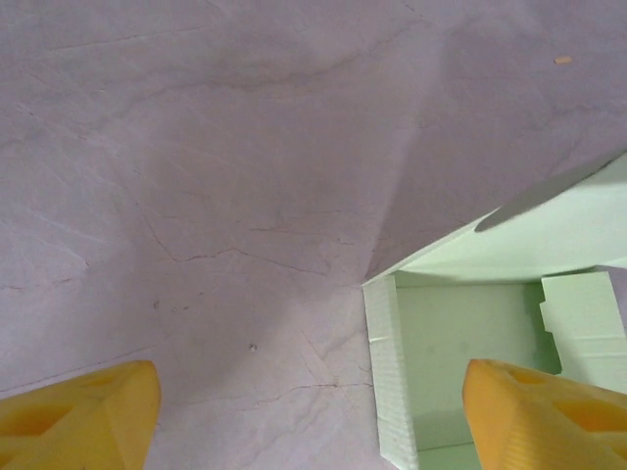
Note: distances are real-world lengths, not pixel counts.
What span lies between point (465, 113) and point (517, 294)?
0.483 ft

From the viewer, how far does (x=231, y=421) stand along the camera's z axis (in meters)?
0.212

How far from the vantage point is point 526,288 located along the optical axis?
10.93 inches

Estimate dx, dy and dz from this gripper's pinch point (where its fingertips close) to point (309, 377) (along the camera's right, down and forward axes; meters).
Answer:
(0.000, 0.048, 0.134)

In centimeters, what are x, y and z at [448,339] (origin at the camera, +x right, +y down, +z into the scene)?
(9.3, 6.8, 25.3)

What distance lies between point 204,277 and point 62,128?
12.7cm

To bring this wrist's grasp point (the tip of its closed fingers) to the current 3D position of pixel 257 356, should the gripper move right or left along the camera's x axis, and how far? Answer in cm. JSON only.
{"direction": "left", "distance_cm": 3.0}

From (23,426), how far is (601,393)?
108 mm

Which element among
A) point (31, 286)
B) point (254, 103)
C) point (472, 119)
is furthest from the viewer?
point (472, 119)

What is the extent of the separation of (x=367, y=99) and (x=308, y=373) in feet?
0.658

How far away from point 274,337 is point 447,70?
255 mm

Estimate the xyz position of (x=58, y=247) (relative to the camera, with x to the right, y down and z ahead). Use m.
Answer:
(-0.141, 0.006, 0.215)

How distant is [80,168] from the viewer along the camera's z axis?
229 millimetres

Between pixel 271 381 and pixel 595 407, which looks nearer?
pixel 595 407

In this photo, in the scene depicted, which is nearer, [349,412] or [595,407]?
[595,407]

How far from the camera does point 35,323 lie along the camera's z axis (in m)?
0.203

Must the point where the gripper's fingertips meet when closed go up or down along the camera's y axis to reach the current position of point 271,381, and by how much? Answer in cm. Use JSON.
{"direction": "down", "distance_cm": 4.9}

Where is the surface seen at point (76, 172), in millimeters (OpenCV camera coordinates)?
(-138, -38, 228)

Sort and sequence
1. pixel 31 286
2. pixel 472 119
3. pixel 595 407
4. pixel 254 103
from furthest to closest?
pixel 472 119, pixel 254 103, pixel 31 286, pixel 595 407

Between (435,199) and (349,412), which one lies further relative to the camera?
(435,199)

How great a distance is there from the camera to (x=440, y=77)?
0.312 meters

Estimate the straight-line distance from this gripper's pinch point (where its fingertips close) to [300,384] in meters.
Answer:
0.142

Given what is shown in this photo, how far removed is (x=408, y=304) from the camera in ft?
0.832

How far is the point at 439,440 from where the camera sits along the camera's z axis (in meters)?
0.234

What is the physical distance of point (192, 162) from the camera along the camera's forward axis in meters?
0.246

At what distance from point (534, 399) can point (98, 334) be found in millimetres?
210

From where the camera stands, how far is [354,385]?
23.2cm
